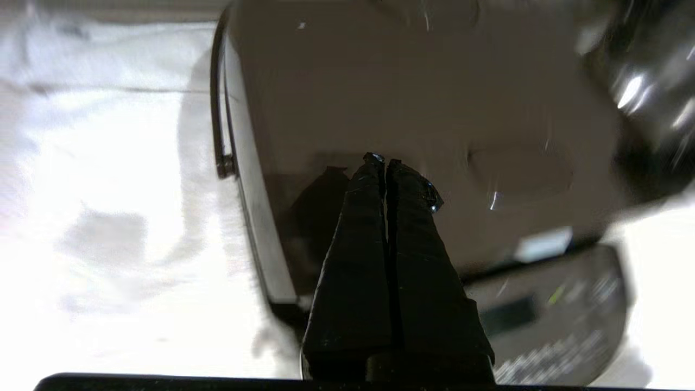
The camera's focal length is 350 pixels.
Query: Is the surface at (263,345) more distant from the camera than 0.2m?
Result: Yes
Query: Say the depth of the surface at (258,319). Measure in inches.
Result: Around 14.3in.
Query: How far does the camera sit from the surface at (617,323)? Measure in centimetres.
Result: Roughly 21.6cm from the viewpoint.
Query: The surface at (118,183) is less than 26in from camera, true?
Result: Yes
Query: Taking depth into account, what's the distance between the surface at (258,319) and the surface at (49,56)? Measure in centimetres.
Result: Around 37.6cm.
